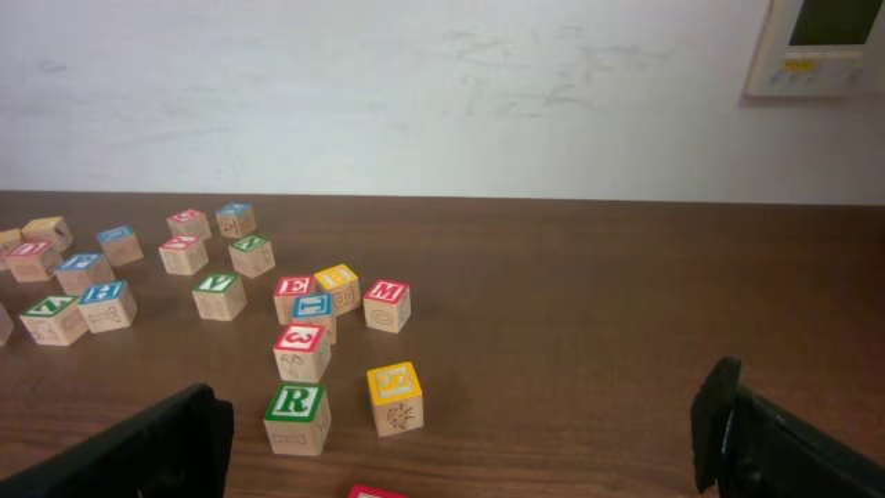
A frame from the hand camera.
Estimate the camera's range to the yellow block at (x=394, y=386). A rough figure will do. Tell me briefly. The camera sees the yellow block at (x=394, y=386) at a depth of 0.29 metres.
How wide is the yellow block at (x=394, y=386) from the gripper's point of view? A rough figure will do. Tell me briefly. The physical width of the yellow block at (x=394, y=386) comes out to 0.03 metres.
